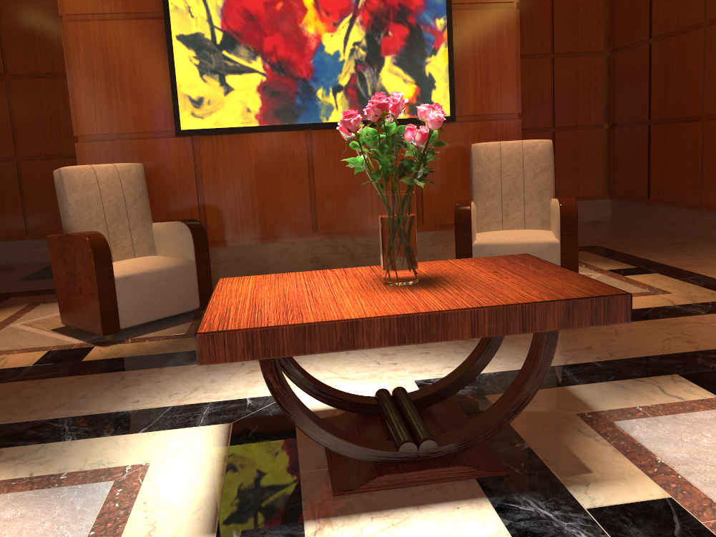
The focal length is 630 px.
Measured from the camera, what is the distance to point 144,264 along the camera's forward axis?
3694mm

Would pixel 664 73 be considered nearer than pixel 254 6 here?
No

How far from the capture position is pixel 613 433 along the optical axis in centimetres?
209

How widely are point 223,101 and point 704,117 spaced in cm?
418

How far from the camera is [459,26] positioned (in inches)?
179

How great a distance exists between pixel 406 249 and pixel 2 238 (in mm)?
5896

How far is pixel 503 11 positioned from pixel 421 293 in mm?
3446

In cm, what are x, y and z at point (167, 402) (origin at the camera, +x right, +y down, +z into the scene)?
(-77, 54, 258)

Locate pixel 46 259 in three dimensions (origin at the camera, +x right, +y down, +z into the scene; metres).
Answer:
(-3.24, -0.09, 6.60)

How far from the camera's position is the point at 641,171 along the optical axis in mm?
6569

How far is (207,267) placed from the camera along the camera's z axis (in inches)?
155

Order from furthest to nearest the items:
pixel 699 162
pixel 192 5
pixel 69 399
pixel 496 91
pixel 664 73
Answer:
pixel 664 73, pixel 699 162, pixel 496 91, pixel 192 5, pixel 69 399

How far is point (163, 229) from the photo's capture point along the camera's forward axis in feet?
13.2

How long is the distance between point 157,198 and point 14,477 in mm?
2725

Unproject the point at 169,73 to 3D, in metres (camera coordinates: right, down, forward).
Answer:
(-1.28, -1.33, 4.27)

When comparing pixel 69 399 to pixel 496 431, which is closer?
pixel 496 431

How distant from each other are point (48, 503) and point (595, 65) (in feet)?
22.5

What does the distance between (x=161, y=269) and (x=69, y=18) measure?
1.94m

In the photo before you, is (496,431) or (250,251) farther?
(250,251)

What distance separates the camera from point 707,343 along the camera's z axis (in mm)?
2899

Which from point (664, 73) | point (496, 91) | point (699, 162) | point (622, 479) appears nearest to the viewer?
point (622, 479)

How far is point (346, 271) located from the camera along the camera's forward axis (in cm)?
227

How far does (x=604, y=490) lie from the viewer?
1759mm
